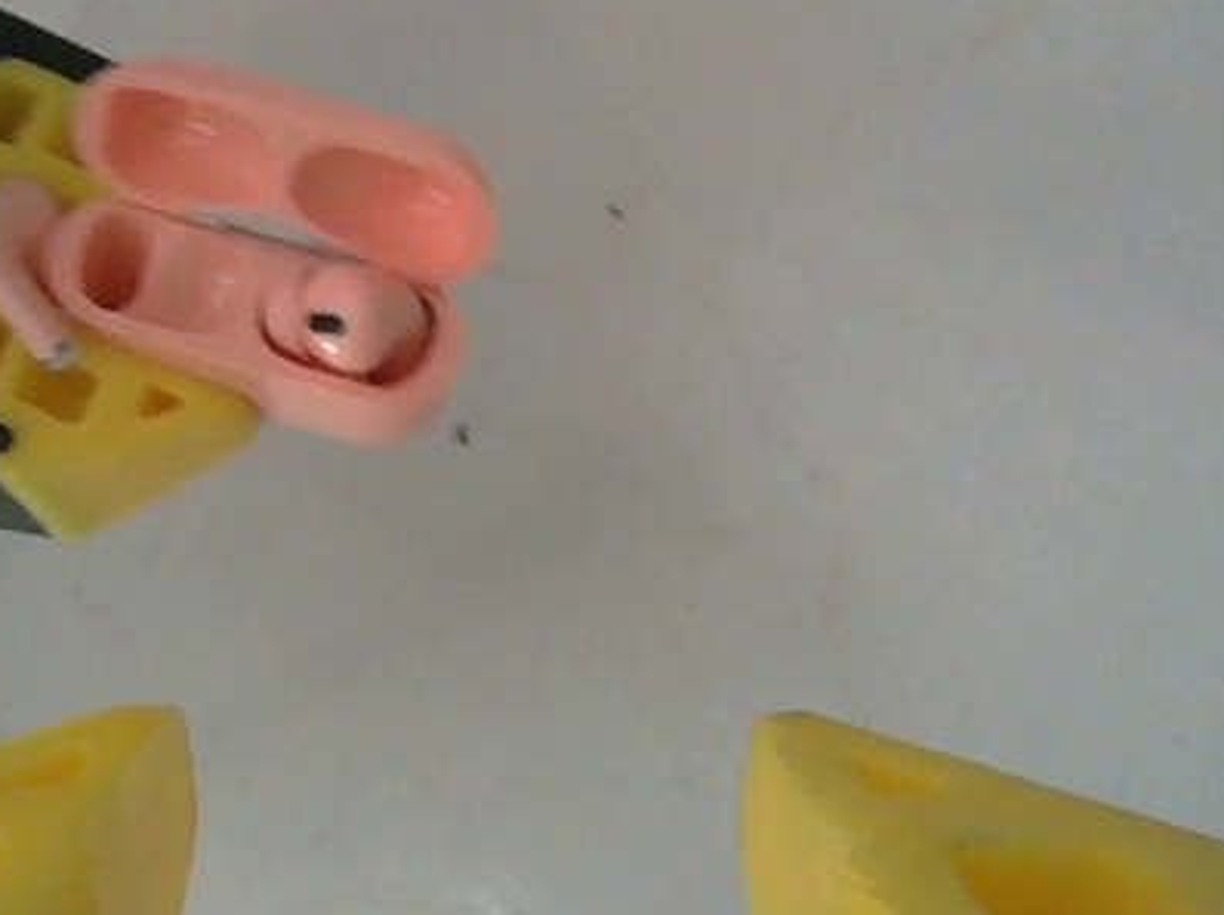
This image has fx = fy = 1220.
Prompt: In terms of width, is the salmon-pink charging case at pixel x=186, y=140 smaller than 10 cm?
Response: Yep

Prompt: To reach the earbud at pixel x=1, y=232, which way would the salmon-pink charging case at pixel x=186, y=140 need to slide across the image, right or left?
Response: Left

